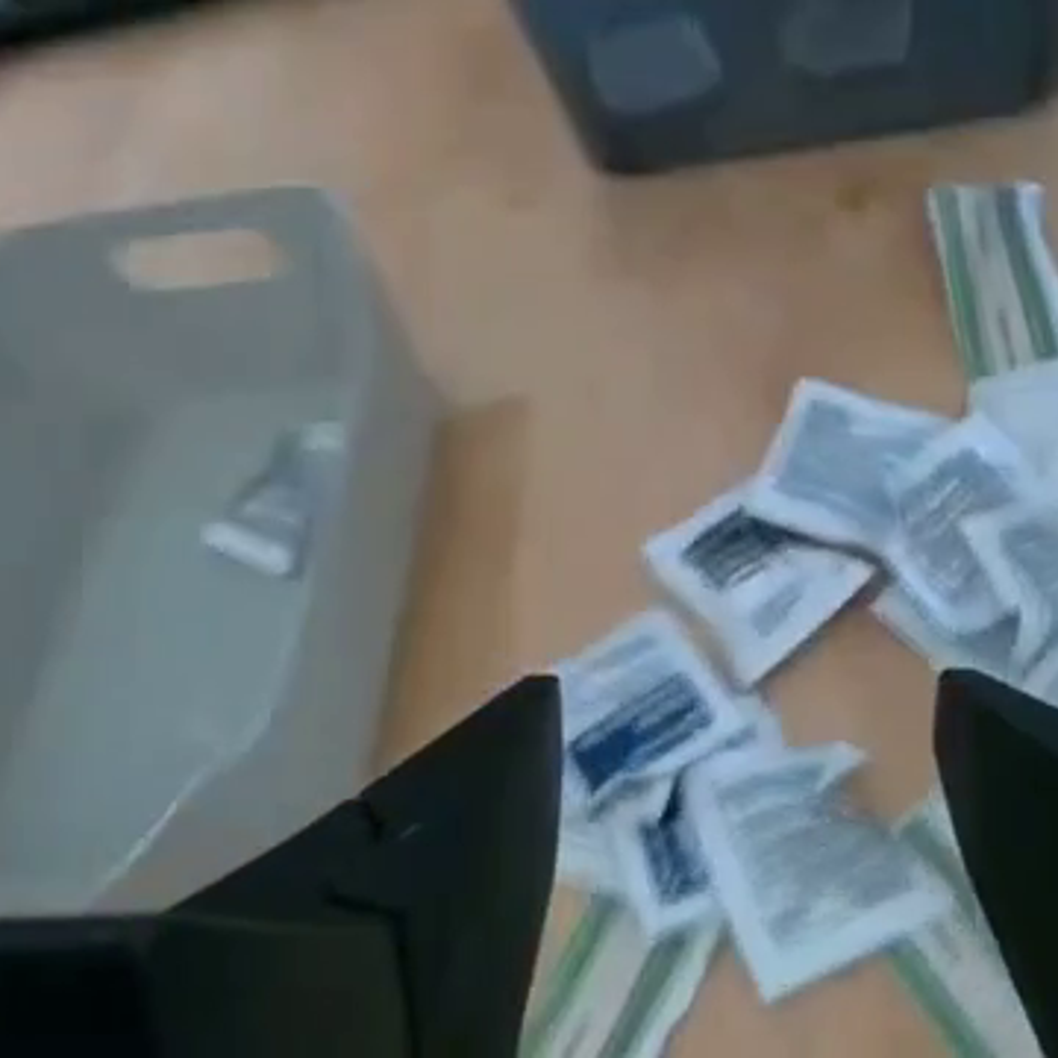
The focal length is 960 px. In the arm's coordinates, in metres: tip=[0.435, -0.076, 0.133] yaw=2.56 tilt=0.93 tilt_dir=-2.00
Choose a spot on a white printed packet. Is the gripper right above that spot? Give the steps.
White printed packet: pixel (650, 709)
Going straight down, the gripper lands at: (812, 921)
Error right in the picture: about -0.037 m
Error up in the picture: about 0.052 m
Picture right, in the arm's axes = (cos(yaw), sin(yaw)) = (cos(2.56), sin(2.56)) = (-0.836, 0.549)
Picture up, in the arm's axes = (-sin(yaw), cos(yaw)) = (-0.549, -0.836)
Move = error right * picture right + error up * picture up = -0.037 * (-0.836, 0.549) + 0.052 * (-0.549, -0.836) = (0.002, -0.064) m
Target = tip + move = (0.435, -0.076) + (0.002, -0.064) = (0.437, -0.140) m
Distance to move = sqrt(0.002^2 + (-0.064)^2) = 0.064 m
Lined up (within 0.02 m)? 0.064 >= 0.02, so no
